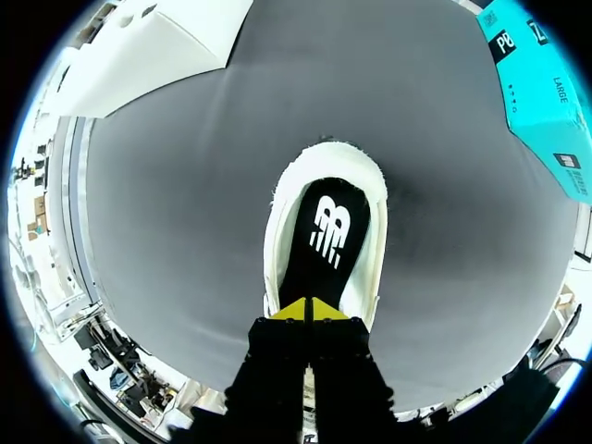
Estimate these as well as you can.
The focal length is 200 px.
please estimate depth for the spot at pixel (382, 273)
Answer in centimeters. No need to be exact. Number only. Answer: 21
Between the spot at pixel (216, 102) and the spot at pixel (385, 287), how far is it? Answer in centimeters. No need to be exact. Number only. Answer: 30
The spot at pixel (385, 287) vs the spot at pixel (339, 202): is the first one farther from the camera? Return a boolean. Answer: True
I'm trying to figure out how much farther back the spot at pixel (216, 259) is than the spot at pixel (216, 102). Any idea? Answer in centimeters. No need to be exact. Number only. Answer: 5
What's the range from the camera to the spot at pixel (419, 168)? Answer in centimeters. No need to be exact. Number only. Answer: 17
What distance separates the spot at pixel (391, 154) from the camera? Answer in centimeters. No need to be exact. Number only. Answer: 17
